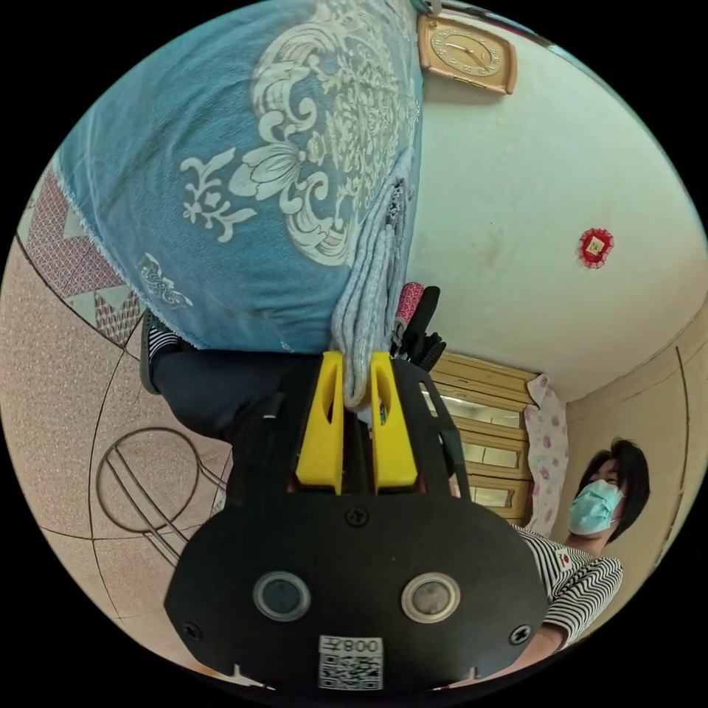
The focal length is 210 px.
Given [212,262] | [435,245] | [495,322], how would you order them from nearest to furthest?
[212,262] → [435,245] → [495,322]

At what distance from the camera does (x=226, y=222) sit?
96 millimetres

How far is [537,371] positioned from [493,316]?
1169 mm

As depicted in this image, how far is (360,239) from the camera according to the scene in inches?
8.87

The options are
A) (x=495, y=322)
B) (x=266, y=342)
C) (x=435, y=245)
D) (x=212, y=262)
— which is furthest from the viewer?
(x=495, y=322)

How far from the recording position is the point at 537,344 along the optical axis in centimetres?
152.8

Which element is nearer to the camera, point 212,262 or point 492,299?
point 212,262

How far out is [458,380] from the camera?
1.985m

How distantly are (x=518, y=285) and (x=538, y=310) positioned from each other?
327 millimetres

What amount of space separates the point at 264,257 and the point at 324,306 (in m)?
0.080

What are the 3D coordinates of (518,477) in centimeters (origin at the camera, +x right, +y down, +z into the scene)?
(166.6, 119.6, 151.3)

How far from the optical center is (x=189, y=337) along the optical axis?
11.96 inches

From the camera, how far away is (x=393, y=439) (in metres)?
0.074

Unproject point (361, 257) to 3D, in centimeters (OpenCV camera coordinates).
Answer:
(0.5, -11.5, 21.4)

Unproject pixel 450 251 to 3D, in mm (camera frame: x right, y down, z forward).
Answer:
(599, -696, 1132)

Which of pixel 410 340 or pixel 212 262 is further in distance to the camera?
pixel 410 340

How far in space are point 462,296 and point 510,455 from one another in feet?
5.458

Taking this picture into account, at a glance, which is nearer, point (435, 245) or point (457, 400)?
point (435, 245)

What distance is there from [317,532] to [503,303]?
5.891 feet

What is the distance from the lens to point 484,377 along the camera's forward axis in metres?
1.963

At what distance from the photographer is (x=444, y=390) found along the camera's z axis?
6.429 feet

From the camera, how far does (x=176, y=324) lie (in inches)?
10.48

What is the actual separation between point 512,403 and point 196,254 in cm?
252.0
